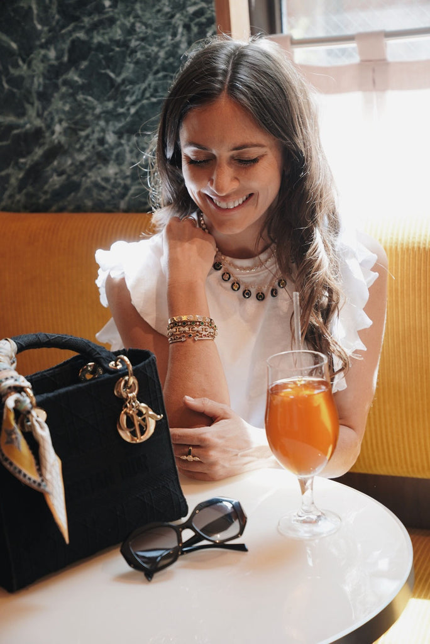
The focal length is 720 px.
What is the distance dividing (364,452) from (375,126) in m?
0.98

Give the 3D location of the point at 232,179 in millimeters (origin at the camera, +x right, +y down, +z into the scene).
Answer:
(35, -287, 1447)

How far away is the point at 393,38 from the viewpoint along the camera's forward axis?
6.93 ft

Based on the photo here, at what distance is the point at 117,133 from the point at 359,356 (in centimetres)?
117

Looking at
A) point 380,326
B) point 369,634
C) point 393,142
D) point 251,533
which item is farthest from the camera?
point 393,142

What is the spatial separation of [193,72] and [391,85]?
87 cm

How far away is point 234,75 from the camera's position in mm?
1456

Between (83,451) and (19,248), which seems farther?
(19,248)

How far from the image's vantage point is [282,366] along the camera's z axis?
37.6 inches

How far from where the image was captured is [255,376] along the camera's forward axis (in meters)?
1.65

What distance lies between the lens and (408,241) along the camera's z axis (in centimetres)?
178

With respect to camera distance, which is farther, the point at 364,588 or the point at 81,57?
the point at 81,57

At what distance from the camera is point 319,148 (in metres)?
1.59

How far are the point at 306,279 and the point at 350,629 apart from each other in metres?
0.90

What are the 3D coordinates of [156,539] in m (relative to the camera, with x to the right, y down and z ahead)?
(-0.07, 0.27, 0.89)

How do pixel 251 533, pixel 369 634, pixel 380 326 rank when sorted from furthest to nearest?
pixel 380 326 > pixel 251 533 > pixel 369 634

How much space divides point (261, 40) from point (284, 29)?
0.70 meters

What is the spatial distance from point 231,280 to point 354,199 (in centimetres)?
77

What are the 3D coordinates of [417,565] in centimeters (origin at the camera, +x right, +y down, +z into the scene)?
(45, 55, 161)

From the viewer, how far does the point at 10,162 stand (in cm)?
241

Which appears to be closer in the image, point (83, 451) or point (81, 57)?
point (83, 451)

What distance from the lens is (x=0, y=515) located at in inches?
32.3

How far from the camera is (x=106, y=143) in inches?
90.4
